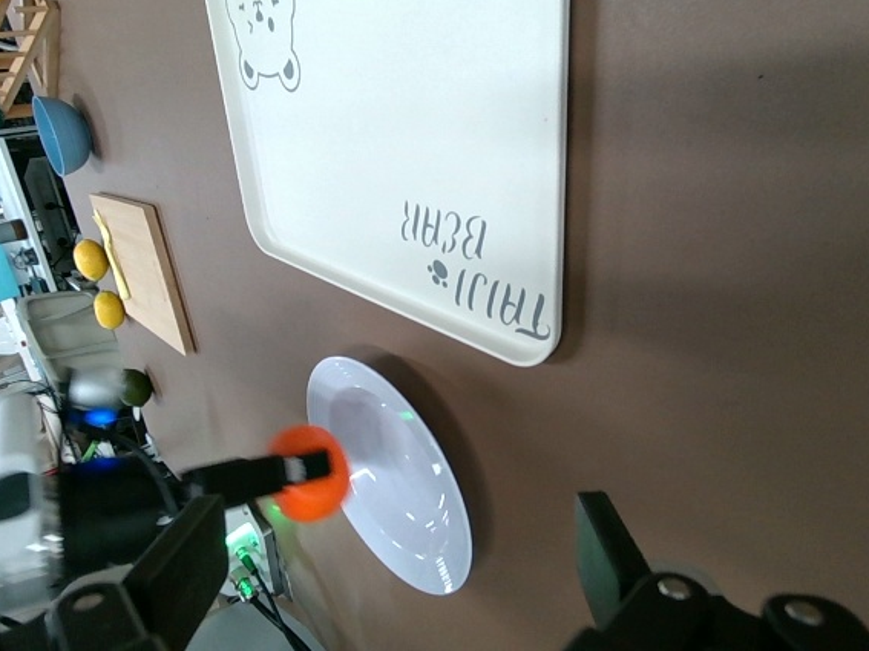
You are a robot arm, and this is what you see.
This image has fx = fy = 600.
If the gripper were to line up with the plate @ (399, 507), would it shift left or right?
left
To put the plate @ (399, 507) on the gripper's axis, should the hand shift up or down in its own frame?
down
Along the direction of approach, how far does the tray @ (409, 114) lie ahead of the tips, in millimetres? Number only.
236
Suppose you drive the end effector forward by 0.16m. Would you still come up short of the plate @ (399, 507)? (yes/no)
Yes.
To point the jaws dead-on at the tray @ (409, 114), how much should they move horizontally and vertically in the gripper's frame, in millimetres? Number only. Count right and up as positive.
(-8, 144)
